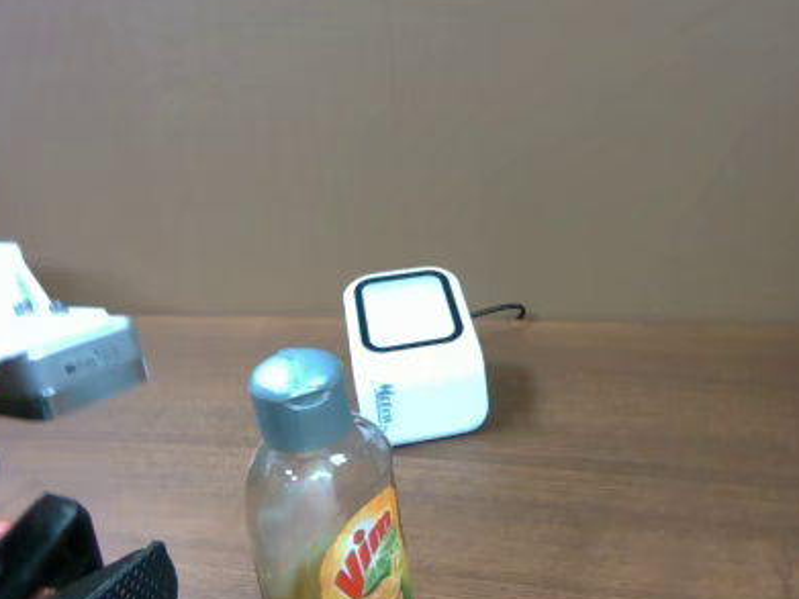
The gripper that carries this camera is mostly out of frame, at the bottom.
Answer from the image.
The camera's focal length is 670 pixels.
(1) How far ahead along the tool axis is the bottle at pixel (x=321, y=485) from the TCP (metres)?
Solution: about 0.115 m
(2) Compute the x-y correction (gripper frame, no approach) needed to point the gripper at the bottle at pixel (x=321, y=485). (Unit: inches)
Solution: 2.4 in to the left, 2.7 in down
